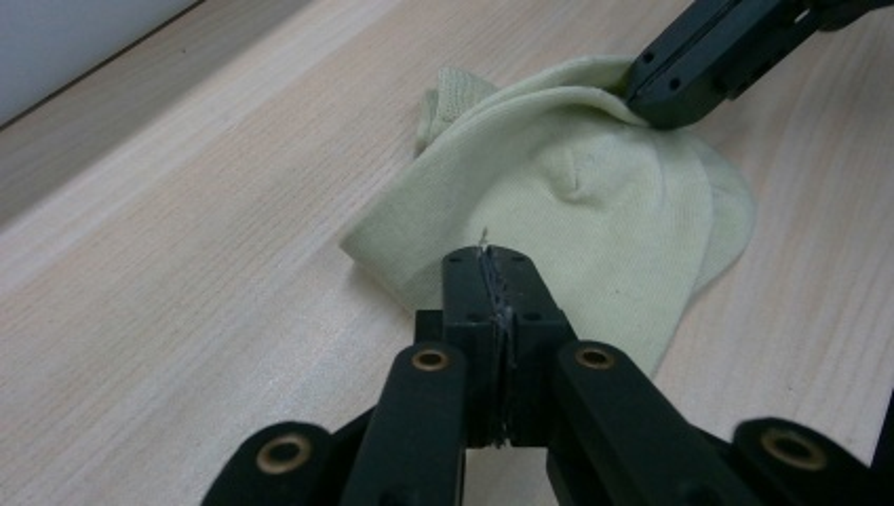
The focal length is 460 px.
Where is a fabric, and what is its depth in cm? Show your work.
Pixel: (604, 195)
Endpoints: (420, 126), (697, 290)
Size in pixels = √((697 − 420)² + (290 − 126)²) = 322 px
Real size ≈ 9.2 cm
Distance = focal length × real size ÷ size in pixels = 460 × 9.2 ÷ 322 = 13.1 cm
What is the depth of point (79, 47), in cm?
14.2
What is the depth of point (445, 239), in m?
0.112
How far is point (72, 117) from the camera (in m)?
0.143
